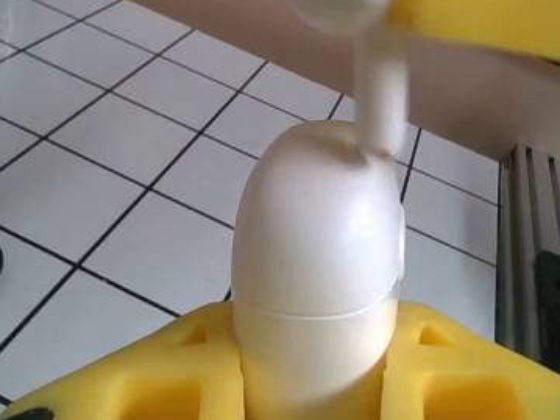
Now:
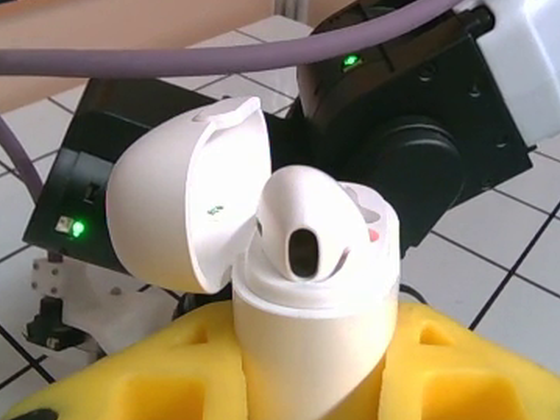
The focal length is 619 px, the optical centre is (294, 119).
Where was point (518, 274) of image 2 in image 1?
hidden
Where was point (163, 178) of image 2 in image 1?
moved
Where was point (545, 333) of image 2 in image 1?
hidden
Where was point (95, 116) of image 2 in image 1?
moved
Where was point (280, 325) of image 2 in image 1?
moved
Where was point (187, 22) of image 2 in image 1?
out of view
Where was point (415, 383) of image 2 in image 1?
on the gripper
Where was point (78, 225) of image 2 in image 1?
out of view
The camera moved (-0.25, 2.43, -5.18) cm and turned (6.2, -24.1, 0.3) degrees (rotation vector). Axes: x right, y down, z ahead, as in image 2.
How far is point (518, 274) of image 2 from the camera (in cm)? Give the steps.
In image 1: hidden, so can't triangulate
Estimated depth: about 49.8 cm
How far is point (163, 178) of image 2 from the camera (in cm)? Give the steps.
In image 1: it moved, so can't triangulate
Estimated depth: about 7.4 cm
